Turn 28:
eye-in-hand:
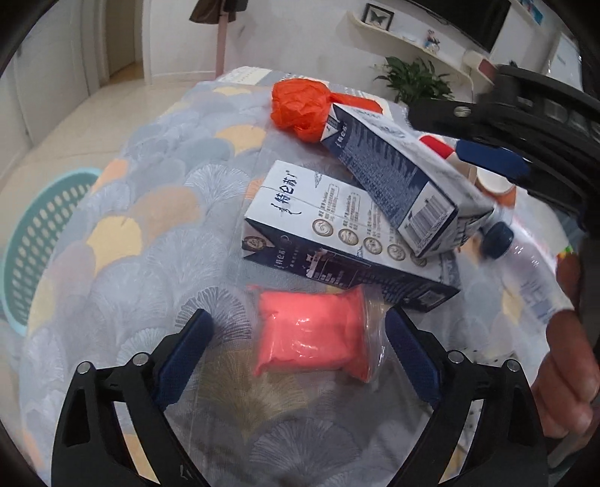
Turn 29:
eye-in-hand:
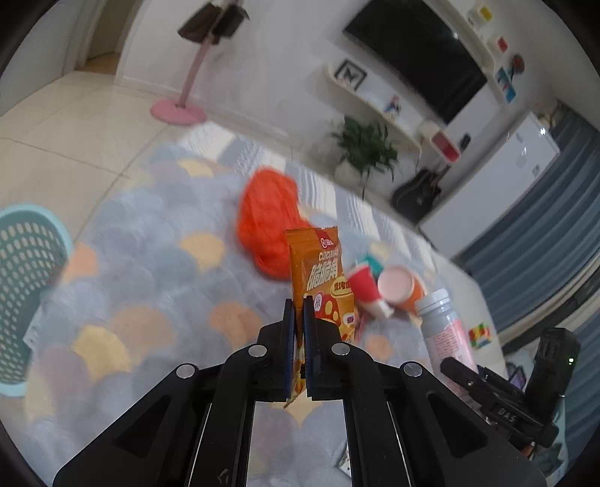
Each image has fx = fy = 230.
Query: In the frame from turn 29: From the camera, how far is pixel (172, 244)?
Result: 8.2 inches
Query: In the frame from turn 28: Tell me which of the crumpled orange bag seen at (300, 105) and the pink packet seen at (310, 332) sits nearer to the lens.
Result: the pink packet
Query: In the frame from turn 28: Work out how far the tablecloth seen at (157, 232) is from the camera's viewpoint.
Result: 5.2 inches
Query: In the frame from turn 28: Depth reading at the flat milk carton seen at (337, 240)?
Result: 4.5 inches
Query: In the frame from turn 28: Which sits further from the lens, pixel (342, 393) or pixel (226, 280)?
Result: pixel (226, 280)
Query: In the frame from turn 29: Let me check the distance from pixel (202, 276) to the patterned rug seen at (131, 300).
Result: 3.0 inches
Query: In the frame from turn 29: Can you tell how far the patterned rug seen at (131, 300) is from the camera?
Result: 6.1 inches
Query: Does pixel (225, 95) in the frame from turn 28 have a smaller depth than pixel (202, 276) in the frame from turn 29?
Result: nope
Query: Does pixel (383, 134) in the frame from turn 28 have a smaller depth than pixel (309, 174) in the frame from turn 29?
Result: yep
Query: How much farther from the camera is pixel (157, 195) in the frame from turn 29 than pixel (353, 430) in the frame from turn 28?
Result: 5.3 inches
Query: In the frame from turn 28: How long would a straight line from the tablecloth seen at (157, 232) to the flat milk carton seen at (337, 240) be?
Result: 4.5 inches
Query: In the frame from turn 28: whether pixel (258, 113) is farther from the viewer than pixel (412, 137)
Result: yep
